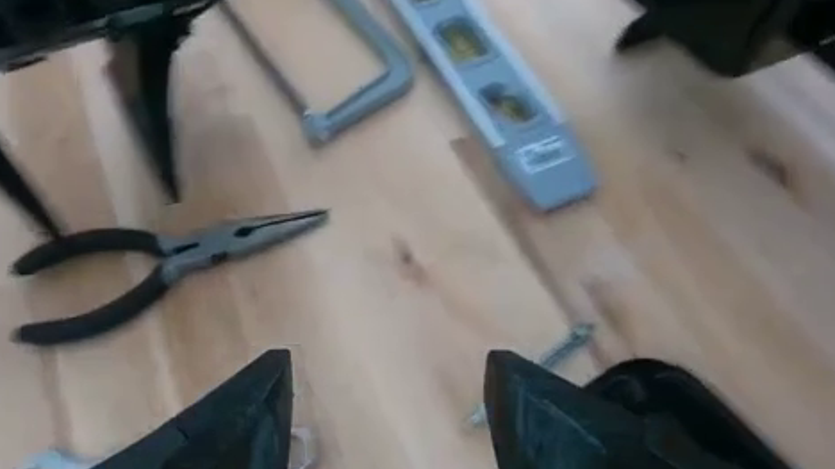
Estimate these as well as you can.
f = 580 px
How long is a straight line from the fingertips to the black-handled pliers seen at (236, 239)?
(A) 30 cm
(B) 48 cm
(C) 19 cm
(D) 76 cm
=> (C) 19 cm
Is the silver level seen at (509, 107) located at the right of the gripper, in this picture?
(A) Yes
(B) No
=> (A) Yes
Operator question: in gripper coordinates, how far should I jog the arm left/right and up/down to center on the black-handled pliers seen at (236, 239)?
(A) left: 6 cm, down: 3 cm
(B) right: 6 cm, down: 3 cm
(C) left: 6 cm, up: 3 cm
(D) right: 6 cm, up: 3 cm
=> (A) left: 6 cm, down: 3 cm
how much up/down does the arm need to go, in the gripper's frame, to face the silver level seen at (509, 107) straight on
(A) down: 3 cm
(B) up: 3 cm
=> (B) up: 3 cm
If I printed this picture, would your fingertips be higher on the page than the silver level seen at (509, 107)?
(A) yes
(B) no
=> (B) no
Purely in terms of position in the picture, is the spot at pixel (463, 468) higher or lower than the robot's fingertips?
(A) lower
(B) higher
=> (A) lower
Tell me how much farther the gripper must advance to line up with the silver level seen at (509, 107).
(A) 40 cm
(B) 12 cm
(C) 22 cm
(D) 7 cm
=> (C) 22 cm
